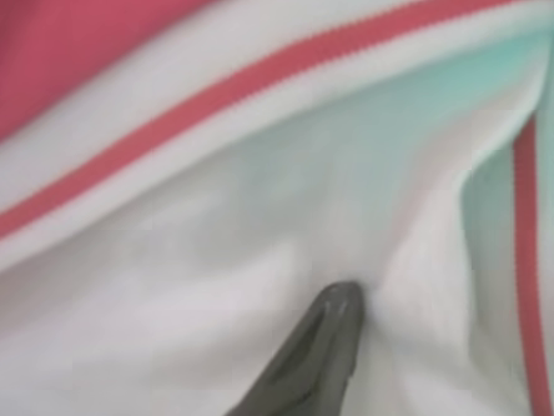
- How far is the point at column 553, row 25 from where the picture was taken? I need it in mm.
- 81 mm
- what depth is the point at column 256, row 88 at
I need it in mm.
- 92 mm
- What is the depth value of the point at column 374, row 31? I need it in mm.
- 85 mm
